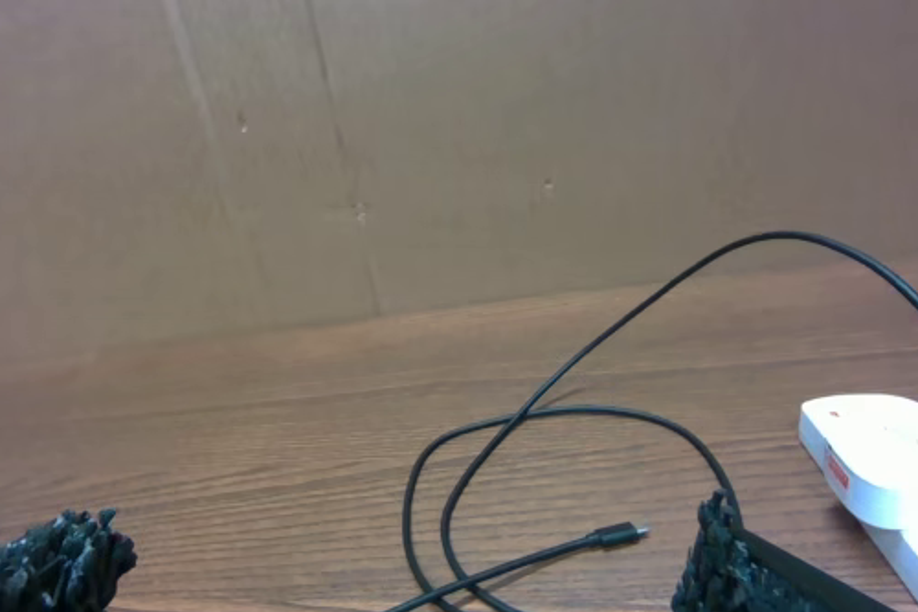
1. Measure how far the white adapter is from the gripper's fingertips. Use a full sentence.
The distance separating the white adapter from the fingertips is 0.267 m.
